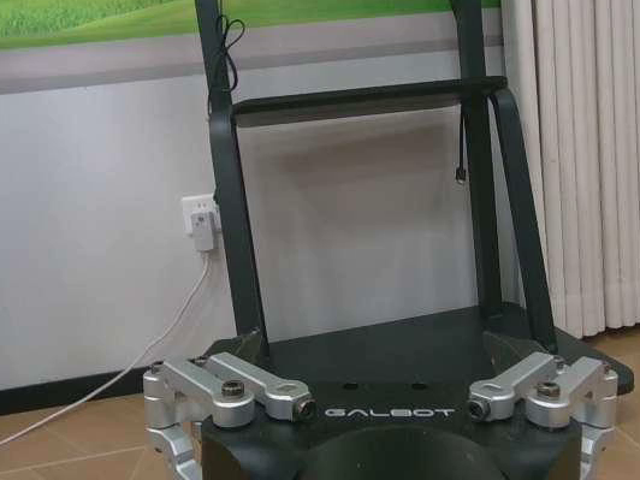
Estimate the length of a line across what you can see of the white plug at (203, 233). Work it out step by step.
Actual size ≈ 8.4 cm
Endpoints: (201, 212), (206, 250)
Size in pixels = √((206 - 201)² + (250 - 212)²) = 38 px
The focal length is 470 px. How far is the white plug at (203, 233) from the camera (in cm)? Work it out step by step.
Distance from the camera = focal length · actual size / size in pixels = 470 · 8.4 / 38 = 103.9 cm
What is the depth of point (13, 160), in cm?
98.4
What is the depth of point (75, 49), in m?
0.968
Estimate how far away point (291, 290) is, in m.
1.107
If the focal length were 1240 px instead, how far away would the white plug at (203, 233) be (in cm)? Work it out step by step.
Distance from the camera = focal length · actual size / size in pixels = 1240 · 8.4 / 38 = 274.1 cm
